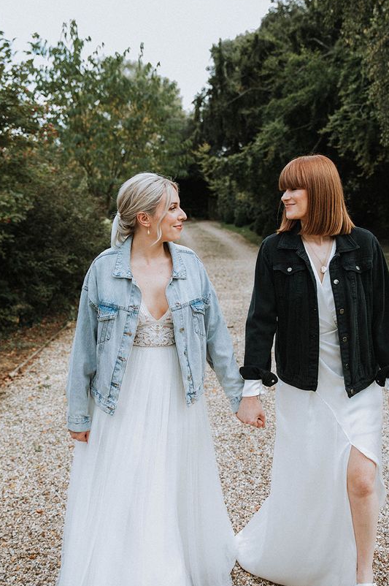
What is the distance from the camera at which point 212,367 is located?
2.65 metres

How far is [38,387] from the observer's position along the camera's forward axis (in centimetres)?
647

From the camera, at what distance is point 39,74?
40.9ft

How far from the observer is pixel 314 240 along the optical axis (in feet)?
8.49

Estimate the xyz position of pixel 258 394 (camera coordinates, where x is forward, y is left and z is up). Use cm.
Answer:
(258, -32, -50)

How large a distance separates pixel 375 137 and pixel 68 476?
47.1 feet

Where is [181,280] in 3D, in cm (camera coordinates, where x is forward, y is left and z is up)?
(243, 6, 6)

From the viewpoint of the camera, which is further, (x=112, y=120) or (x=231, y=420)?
(x=112, y=120)

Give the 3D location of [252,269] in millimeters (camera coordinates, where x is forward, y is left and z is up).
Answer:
(16230, -1790, 707)

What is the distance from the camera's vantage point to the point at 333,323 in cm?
249

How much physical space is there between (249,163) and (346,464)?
18458 mm

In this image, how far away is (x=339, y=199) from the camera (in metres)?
2.50

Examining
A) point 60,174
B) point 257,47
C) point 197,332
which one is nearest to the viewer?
point 197,332

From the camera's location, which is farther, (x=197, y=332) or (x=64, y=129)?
(x=64, y=129)

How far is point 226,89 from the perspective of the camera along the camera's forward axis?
897 inches

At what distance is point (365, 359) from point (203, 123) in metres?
24.0

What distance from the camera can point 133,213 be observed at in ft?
7.76

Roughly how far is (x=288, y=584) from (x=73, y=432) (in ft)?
4.81

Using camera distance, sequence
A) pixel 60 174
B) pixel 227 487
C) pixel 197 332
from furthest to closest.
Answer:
pixel 60 174 → pixel 227 487 → pixel 197 332

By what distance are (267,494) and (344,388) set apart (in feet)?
5.47

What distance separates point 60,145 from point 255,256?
8391 mm

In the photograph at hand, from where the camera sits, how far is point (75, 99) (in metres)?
13.2

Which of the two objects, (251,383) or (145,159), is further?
(145,159)
